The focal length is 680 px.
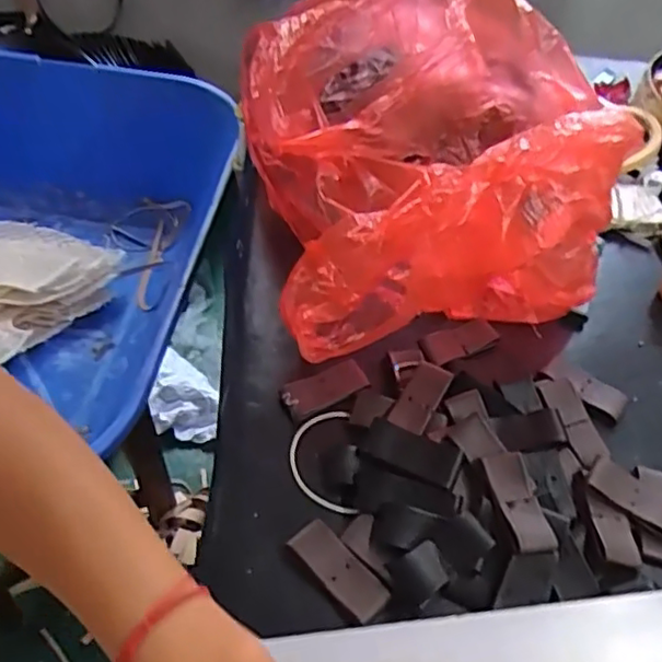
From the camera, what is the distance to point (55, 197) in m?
0.934

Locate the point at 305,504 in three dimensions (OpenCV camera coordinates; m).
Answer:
(-0.015, 0.106, 0.414)

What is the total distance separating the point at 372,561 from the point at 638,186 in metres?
0.446

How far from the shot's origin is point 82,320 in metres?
0.811

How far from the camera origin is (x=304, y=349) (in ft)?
1.472

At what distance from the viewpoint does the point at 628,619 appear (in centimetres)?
35.0

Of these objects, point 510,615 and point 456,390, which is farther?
point 456,390

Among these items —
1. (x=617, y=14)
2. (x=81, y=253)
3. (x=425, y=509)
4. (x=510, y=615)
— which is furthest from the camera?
(x=617, y=14)

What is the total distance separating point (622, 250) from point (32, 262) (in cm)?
64.1

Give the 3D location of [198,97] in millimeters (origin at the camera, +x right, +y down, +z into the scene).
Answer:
(-170, -299, 873)

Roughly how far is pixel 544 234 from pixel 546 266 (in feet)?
0.133

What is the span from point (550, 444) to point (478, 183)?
0.559ft

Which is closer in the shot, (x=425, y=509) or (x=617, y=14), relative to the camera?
(x=425, y=509)

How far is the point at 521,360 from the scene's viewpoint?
52.4 cm

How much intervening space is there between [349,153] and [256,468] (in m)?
0.268

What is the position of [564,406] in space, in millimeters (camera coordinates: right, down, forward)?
(163, 53, 476)

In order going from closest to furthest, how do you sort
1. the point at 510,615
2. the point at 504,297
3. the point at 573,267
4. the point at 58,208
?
the point at 510,615, the point at 573,267, the point at 504,297, the point at 58,208

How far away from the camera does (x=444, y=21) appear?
55.5cm

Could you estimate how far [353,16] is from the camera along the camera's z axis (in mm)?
564

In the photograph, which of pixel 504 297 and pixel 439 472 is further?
pixel 504 297

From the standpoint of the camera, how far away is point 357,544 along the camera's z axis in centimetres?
40.3

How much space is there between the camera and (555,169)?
412mm

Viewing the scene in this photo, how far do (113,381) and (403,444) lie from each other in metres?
0.460
